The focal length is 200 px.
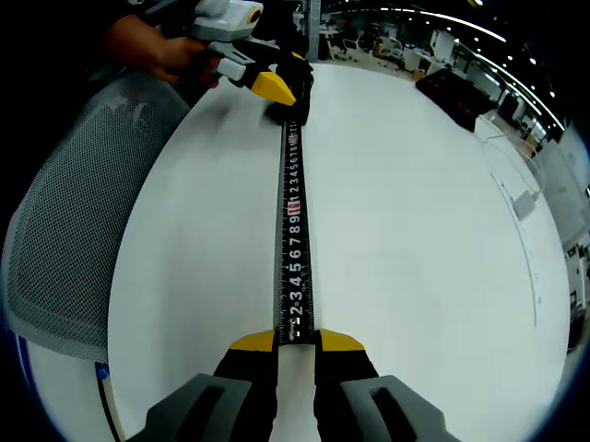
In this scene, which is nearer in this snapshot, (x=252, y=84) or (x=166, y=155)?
(x=252, y=84)

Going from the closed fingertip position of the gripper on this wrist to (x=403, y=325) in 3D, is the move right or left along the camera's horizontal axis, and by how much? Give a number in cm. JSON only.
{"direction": "right", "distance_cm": 8.0}

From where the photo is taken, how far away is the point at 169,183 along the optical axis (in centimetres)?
18.6

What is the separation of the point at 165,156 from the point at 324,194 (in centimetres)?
22.1

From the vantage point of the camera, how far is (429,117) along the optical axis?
274 millimetres

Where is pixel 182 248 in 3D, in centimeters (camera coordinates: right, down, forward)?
(-10.2, 1.2, 15.2)

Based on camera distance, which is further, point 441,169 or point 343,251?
point 441,169

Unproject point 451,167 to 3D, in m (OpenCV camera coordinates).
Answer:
(0.227, -0.100, 0.209)

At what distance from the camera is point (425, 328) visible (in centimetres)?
12.3

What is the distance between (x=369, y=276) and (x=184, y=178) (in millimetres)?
212

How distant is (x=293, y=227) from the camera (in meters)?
0.137

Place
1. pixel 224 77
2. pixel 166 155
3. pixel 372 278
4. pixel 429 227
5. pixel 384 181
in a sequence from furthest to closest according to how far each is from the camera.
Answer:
pixel 224 77 → pixel 166 155 → pixel 384 181 → pixel 429 227 → pixel 372 278

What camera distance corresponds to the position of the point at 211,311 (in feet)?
0.426

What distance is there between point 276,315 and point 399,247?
117 mm

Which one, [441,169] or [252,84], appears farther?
[441,169]

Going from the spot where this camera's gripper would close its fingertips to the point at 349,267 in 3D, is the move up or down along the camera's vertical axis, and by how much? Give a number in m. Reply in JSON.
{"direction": "up", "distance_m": 0.036}

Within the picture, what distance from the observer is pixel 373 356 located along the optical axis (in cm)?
11.7

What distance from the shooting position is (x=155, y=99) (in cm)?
21.0

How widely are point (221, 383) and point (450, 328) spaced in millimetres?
182

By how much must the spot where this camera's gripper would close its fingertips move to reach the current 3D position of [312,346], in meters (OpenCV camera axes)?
(0.006, 0.016, -0.005)

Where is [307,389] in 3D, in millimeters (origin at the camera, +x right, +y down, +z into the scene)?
(7, 109, 106)

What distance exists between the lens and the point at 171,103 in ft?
0.806

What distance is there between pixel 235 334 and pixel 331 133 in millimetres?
238

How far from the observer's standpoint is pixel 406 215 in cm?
16.9

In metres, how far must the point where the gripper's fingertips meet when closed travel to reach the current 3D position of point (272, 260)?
0.054

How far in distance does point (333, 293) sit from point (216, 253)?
0.098 m

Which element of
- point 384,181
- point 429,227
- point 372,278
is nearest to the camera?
point 372,278
